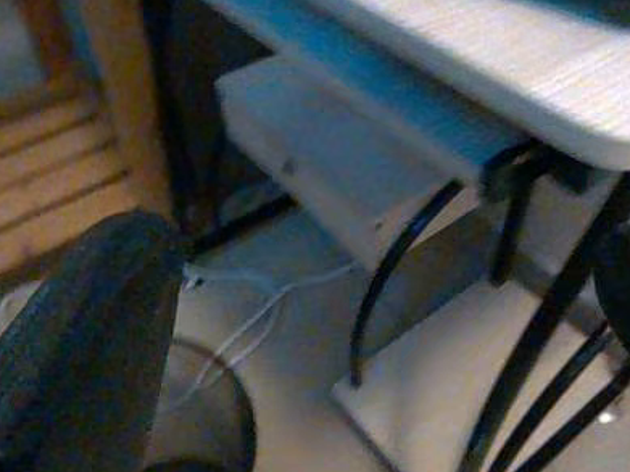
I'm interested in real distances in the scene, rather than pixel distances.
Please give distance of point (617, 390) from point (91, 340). Roughly 35.4 inches in a straight line.
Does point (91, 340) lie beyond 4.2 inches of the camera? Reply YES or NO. NO
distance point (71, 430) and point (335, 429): It comes to 34.1 inches.
